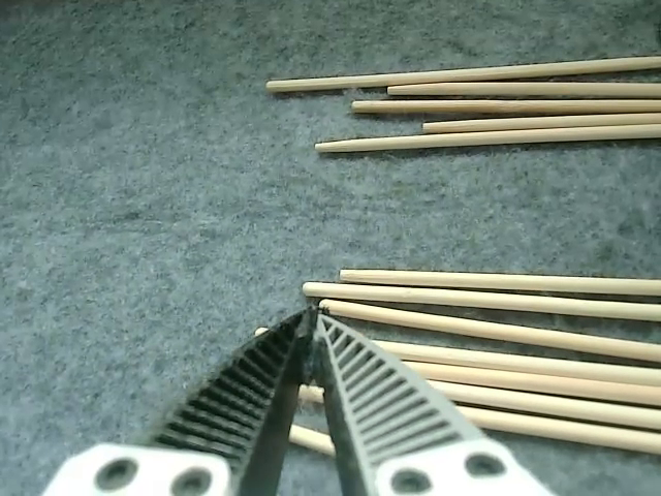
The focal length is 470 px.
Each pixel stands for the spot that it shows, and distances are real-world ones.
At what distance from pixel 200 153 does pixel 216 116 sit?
0.082 feet

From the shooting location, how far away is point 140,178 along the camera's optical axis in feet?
0.77

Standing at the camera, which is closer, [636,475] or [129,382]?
[636,475]

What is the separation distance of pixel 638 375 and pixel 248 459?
0.441ft

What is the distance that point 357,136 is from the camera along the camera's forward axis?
0.730 feet

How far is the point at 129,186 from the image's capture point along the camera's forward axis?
23.5 cm

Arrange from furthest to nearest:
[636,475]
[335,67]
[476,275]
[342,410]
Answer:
[335,67]
[476,275]
[636,475]
[342,410]

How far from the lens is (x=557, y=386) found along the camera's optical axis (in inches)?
6.07

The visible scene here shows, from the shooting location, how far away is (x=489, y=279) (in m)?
0.17

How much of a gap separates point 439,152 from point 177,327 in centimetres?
13.7

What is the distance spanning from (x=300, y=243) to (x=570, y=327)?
10.8 centimetres

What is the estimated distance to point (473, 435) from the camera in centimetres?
8.3

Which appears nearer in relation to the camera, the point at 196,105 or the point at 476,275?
the point at 476,275

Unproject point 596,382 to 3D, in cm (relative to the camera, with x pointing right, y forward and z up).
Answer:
(8.7, 15.3, -4.4)

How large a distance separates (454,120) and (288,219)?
3.52 inches

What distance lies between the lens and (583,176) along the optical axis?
19.1cm

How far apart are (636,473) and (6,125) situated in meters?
0.35

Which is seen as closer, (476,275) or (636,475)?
(636,475)

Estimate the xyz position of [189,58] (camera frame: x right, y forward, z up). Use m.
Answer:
(-0.083, 0.275, 0.111)

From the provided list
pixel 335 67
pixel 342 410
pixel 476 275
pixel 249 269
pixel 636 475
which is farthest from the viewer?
pixel 335 67

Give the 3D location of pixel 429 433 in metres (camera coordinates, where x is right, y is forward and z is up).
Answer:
(0.018, 0.084, -0.033)

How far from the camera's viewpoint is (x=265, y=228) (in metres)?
0.21

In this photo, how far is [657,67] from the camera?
0.21m
